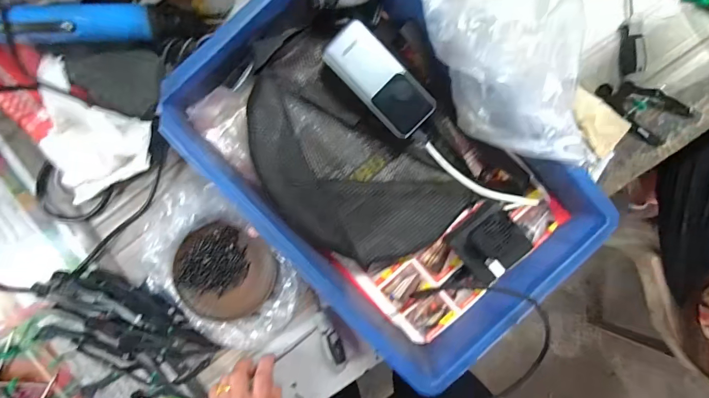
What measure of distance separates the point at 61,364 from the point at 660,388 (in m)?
1.586

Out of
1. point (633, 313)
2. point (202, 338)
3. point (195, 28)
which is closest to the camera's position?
point (195, 28)

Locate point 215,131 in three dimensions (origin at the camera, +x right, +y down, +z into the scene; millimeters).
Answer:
(-156, -75, 398)

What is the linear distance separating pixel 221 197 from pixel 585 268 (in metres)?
1.195

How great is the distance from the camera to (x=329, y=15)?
409 millimetres

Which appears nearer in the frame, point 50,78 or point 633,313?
point 50,78

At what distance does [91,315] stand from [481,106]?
512 mm

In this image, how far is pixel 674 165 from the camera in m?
0.684

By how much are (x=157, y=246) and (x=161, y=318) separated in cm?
10.5

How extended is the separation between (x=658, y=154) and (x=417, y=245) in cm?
34.0

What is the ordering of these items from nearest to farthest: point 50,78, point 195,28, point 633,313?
1. point 50,78
2. point 195,28
3. point 633,313

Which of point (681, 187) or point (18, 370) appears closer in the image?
point (18, 370)

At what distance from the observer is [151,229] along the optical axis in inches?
15.93

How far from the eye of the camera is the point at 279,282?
0.415m

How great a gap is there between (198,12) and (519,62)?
330mm

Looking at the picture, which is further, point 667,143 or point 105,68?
point 667,143

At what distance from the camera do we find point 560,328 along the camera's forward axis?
1173mm

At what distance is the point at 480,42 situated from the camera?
33.1cm

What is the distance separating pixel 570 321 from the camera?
116.3cm

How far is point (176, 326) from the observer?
0.432 metres

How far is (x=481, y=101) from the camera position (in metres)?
0.366

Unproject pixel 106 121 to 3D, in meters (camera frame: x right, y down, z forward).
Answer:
(-0.253, -0.079, 0.363)

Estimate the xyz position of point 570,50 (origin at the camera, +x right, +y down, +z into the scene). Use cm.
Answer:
(20.4, -14.1, 33.6)
